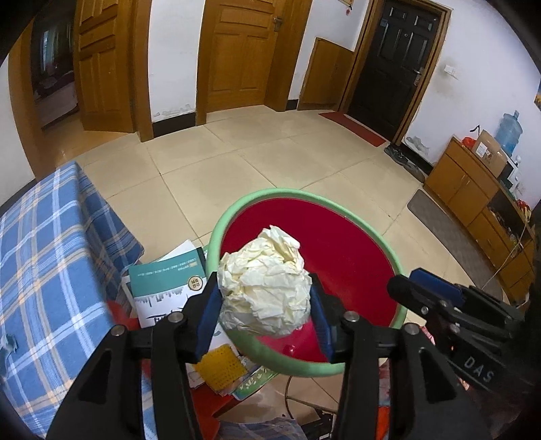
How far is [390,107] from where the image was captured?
1.850m

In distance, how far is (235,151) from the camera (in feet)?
4.186

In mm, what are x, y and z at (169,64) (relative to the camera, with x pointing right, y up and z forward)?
(-637, 1027, 929)

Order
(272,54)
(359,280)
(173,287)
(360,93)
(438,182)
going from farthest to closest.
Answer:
1. (360,93)
2. (272,54)
3. (438,182)
4. (173,287)
5. (359,280)

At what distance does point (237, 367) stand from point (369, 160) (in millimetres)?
1744

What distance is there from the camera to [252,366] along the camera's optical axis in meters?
0.342

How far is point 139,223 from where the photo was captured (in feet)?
2.638

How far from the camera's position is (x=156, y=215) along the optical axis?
0.850m

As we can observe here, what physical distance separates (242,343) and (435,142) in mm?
2475

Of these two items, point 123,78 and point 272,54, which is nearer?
point 123,78

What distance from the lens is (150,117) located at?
1.129 metres

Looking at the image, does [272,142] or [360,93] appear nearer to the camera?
[272,142]

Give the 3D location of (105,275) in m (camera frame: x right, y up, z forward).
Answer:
(-0.307, -0.096, 0.296)

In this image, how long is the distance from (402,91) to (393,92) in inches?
4.84

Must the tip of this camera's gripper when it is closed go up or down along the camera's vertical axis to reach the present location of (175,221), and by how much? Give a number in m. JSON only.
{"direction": "up", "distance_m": 0.047}

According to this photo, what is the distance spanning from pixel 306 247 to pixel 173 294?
293mm

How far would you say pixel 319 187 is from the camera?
117.8 cm

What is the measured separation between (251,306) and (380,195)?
141.9 cm

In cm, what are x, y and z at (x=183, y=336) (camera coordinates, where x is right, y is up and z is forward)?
(-3.3, -4.4, 6.8)

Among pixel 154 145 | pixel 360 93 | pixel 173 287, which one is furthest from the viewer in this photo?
pixel 360 93

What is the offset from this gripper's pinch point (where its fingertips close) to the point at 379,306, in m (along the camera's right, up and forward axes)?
(0.148, -0.074, 0.101)

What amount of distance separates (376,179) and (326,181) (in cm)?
47.7

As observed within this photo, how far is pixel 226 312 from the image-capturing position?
0.099m

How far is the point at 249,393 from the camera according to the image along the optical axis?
30.9 cm

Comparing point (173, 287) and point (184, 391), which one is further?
point (173, 287)

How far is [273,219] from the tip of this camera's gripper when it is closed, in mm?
176

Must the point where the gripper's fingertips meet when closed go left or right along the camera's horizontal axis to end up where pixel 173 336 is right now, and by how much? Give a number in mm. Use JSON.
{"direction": "left", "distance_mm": 35}
